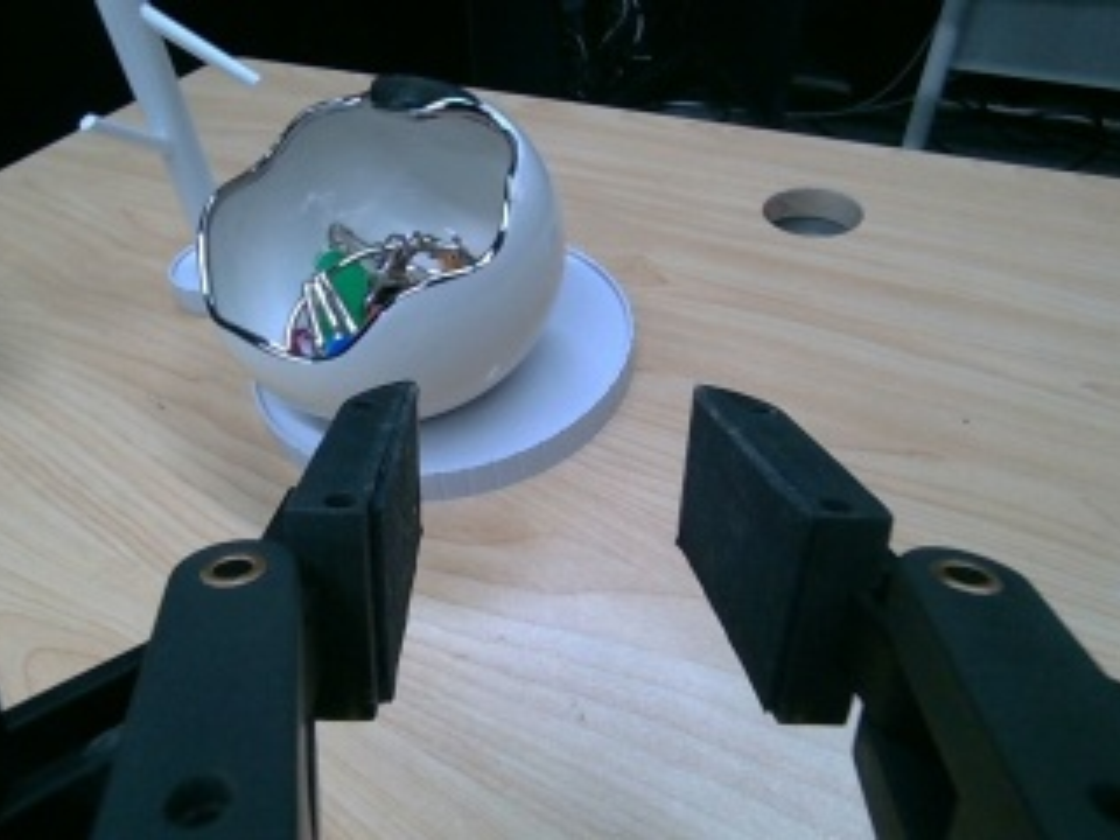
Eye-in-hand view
**Question:** So how far away from us is the white egg-shaped bowl near (397,159) in this picture?
a: 63cm b: 32cm c: 17cm
**Answer:** b

**Question:** how wide would u say the white egg-shaped bowl near (397,159) is
a: 12cm b: 20cm c: 34cm
**Answer:** a

